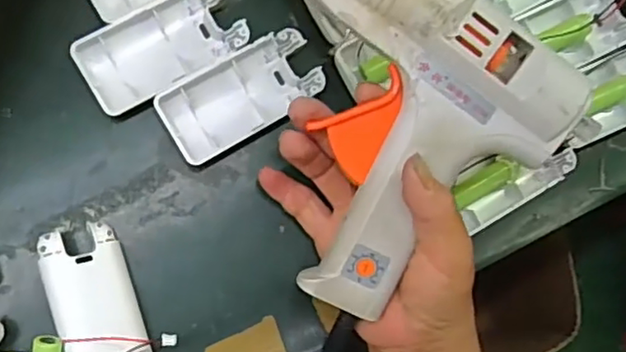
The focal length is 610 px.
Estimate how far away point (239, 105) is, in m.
0.352
